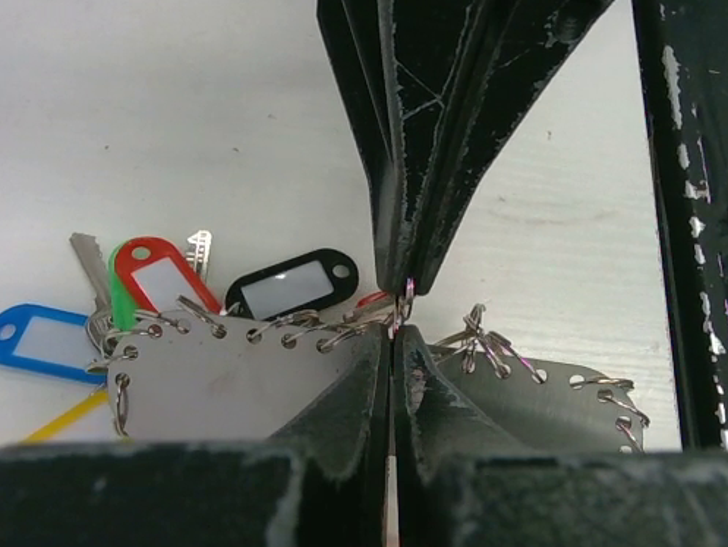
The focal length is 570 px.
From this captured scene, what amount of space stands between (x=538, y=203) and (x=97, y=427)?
17.8cm

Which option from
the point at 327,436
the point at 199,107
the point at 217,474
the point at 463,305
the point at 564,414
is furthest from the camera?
the point at 199,107

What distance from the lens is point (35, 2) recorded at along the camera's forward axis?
0.25m

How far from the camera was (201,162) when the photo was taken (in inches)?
8.94

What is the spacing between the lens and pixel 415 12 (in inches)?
3.57

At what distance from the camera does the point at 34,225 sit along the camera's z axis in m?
0.22

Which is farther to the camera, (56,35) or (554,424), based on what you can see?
(56,35)

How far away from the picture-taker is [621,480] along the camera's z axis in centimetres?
3.1

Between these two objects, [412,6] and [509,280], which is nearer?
[412,6]

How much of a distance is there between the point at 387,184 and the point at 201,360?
7.4 cm

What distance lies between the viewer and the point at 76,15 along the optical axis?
0.826 feet

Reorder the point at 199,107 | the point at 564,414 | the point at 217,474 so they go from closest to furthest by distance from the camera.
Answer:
the point at 217,474, the point at 564,414, the point at 199,107

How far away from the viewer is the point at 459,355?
0.513ft

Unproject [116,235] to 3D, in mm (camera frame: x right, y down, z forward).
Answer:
(-91, -14, 215)

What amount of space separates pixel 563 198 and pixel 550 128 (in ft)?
0.11

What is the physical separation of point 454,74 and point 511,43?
11 millimetres

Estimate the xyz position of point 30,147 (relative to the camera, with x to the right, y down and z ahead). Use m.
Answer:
(-0.129, -0.049, 0.228)

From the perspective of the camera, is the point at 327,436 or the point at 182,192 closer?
the point at 327,436

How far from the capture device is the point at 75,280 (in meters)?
0.21

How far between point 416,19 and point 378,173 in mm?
56

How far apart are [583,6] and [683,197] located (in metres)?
0.17

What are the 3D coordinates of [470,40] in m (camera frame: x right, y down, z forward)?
(0.018, -0.040, 0.095)

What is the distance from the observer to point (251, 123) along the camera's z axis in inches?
9.22
